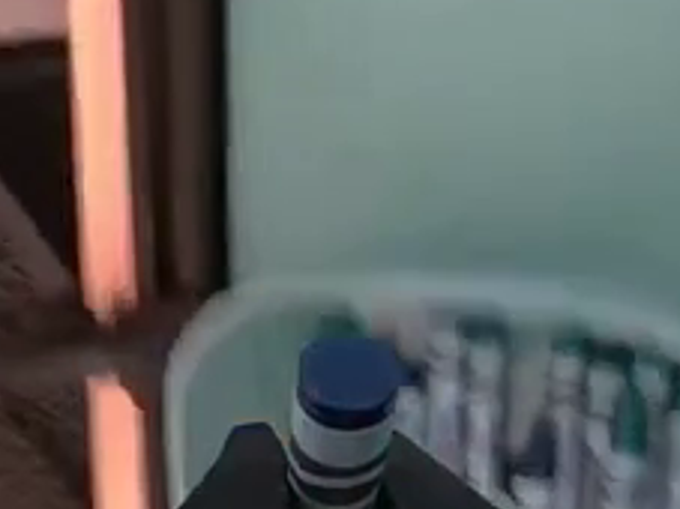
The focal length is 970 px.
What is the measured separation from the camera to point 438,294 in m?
0.198

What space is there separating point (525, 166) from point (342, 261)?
4.3 cm

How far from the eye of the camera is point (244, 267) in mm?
215

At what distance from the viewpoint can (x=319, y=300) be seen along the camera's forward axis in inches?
8.14

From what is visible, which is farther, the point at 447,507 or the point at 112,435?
the point at 112,435

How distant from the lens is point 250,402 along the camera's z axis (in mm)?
212

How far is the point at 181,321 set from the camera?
20.8 centimetres

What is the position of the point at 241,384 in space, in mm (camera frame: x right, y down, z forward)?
(-22, 29, 210)

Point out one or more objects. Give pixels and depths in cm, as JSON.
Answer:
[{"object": "pale blue crayon", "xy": [331, 483], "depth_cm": 8.4}]

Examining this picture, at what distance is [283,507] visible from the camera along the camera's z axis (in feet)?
0.273

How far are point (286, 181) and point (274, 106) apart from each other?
0.053ft

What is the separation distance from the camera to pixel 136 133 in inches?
8.14

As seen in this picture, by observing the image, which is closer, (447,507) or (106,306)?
(447,507)

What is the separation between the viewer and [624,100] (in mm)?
182

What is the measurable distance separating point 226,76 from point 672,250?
0.096 metres

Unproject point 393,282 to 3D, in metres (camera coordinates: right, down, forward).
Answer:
(0.010, 0.006, 0.201)

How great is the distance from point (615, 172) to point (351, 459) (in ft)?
0.387
